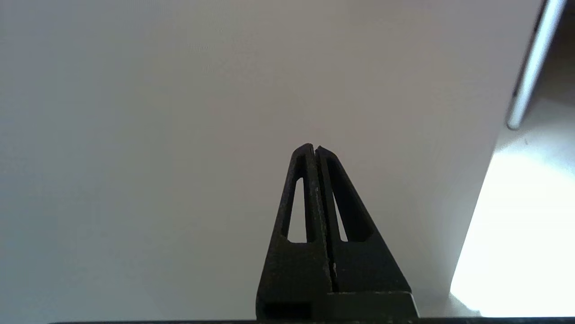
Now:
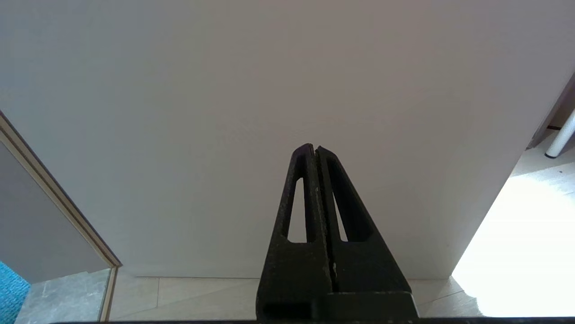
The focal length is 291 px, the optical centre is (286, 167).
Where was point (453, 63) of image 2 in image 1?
[382, 153]
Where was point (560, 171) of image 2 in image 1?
[526, 143]
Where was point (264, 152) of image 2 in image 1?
[225, 274]
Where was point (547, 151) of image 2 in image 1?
[509, 121]
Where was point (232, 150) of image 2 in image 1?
[192, 283]
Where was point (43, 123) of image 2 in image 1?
out of view
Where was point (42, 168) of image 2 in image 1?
out of view
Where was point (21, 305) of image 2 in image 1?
out of view
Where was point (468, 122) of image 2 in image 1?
[418, 189]
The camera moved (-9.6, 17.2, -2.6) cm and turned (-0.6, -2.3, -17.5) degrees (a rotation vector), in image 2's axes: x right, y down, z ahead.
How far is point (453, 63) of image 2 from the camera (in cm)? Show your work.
Match in image 1: (382, 153)
Lens distortion: small
Without the rotation = (382, 153) rotated by (0.6, 2.3, 17.5) degrees = (395, 182)
Disparity in y = 182 - 63 = 119 px
Pixels from centre = 182 - 167 = 15 px
Depth = (focal length · move down - pixels from centre · move ahead) / disparity = (291 · 17.2 - 15 · (-2.6)) / 119 = (5005.2 - (-39)) / 119 = 5044.2 / 119 = 42.4 cm
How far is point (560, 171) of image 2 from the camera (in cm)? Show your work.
Match in image 1: (526, 143)
Lens distortion: too large to triangulate
Estimated depth ≈ 112.7 cm
